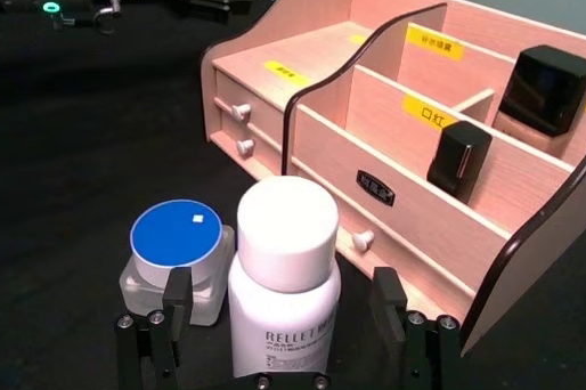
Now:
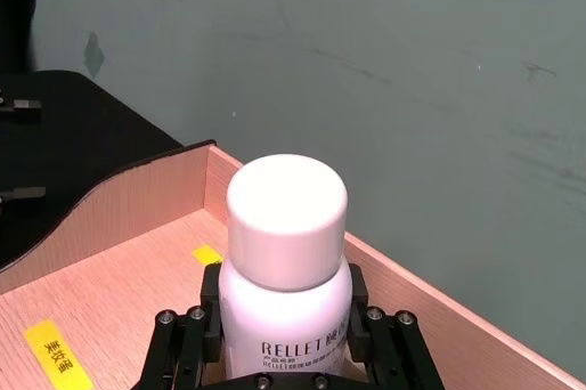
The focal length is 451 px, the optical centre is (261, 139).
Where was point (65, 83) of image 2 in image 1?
out of view
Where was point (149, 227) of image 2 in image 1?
[316, 27]
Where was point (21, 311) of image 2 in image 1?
[255, 58]
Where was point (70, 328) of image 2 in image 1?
[286, 63]
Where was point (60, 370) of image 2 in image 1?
[289, 76]
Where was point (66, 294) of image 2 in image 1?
[277, 52]
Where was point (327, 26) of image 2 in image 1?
out of view
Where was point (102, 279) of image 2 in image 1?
[295, 48]
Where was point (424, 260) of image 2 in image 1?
hidden
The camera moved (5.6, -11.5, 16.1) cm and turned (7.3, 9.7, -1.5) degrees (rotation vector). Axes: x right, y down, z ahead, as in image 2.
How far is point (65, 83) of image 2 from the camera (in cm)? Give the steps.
In image 1: out of view, so can't triangulate
Estimated depth ≈ 72.6 cm
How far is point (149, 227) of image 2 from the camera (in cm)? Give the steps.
In image 1: (316, 27)
Lens distortion: small
Without the rotation = (316, 27) rotated by (-7.3, -9.7, 1.5) degrees = (241, 88)
Disparity in y = 88 − 227 = -139 px
Pixels from centre = 88 − 139 = -51 px
Depth = (focal length × move down − pixels from centre × move ahead) ÷ disparity = (451 × (-11.5) − (-51) × 16.1) ÷ (-139) = (-5186.5 − (-821.1)) ÷ (-139) = -4365.4 ÷ (-139) = 31.4 cm
